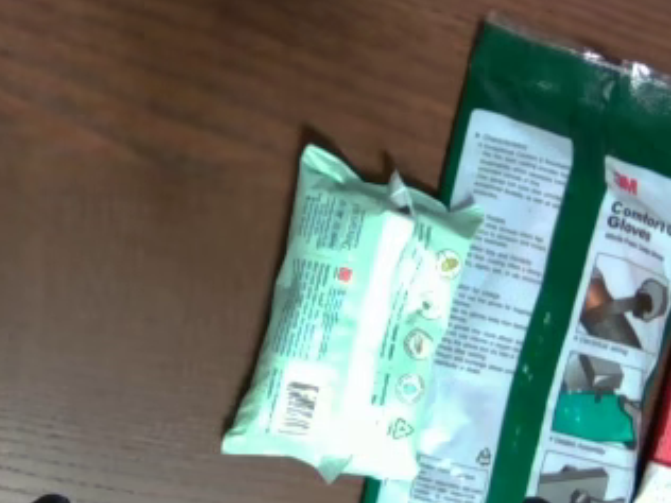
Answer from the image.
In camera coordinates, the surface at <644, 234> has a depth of 34 cm.
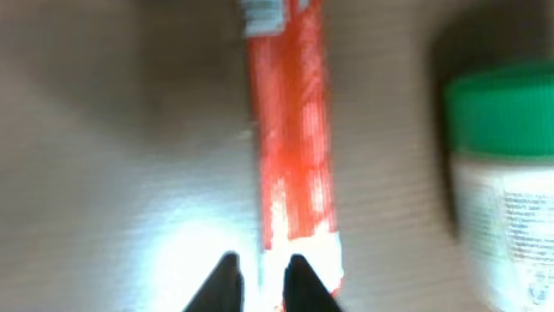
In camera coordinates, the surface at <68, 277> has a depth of 15 cm.
